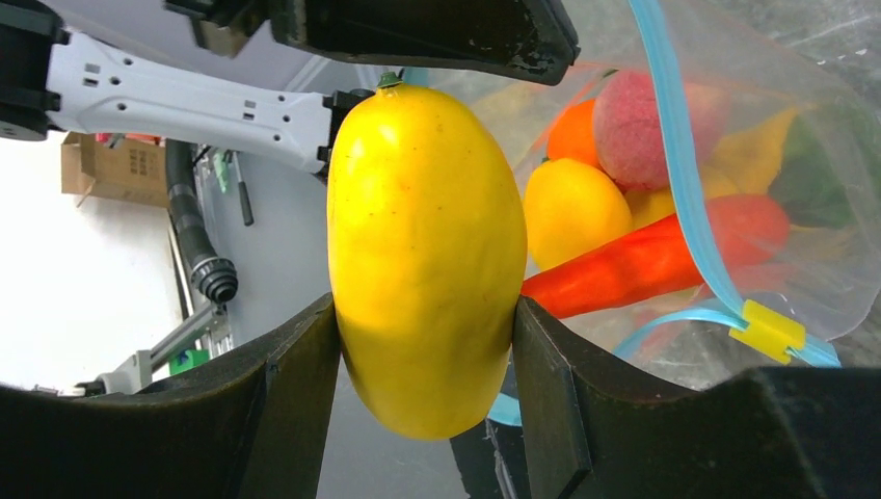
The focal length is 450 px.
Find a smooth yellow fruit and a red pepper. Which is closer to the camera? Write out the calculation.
Smooth yellow fruit: pixel (426, 226), depth ~ 10.6 cm
Red pepper: pixel (640, 267), depth ~ 23.1 cm
Compare the depths: 10.6 < 23.1
Closer: smooth yellow fruit
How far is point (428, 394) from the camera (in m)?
0.13
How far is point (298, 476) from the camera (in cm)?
9.8
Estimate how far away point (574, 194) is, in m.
0.27
